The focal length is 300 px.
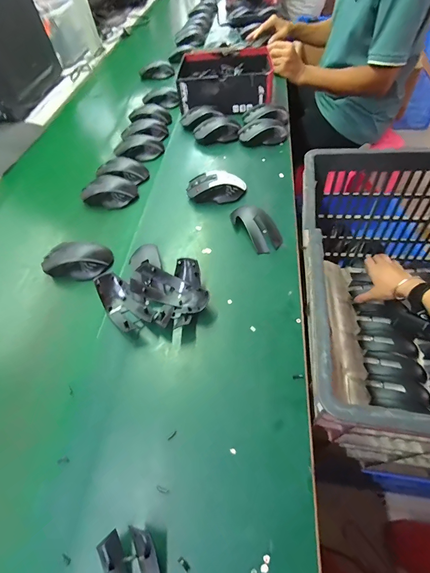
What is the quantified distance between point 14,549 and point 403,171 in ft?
2.892

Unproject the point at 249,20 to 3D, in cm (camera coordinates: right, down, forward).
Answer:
(14.6, -113.4, 127.5)

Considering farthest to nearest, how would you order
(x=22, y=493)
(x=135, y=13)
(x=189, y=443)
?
(x=135, y=13), (x=22, y=493), (x=189, y=443)

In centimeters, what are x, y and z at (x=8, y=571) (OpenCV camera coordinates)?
(-28.3, 39.1, 41.1)

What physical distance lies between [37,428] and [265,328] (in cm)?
51.8

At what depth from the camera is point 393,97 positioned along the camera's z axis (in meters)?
1.009

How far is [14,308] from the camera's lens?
69.1 centimetres

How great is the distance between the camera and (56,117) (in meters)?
0.863

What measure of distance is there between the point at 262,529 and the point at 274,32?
138.9 centimetres

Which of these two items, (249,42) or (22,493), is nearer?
(22,493)

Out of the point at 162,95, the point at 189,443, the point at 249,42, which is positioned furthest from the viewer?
the point at 249,42

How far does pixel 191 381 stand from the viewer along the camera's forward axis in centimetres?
39.9

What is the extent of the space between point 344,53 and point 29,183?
1025 mm

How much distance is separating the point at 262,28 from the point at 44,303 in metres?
1.151

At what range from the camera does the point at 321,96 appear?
1098 millimetres

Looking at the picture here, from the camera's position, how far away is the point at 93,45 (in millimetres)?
1178

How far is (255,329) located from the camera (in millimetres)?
430

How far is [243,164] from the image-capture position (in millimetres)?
667

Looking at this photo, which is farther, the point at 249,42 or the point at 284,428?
the point at 249,42

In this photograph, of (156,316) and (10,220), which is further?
(10,220)

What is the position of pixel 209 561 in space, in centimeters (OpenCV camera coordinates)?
(-0.5, 26.6, 28.9)

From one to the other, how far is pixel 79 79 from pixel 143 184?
67.4 cm

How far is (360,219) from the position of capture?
2.137ft
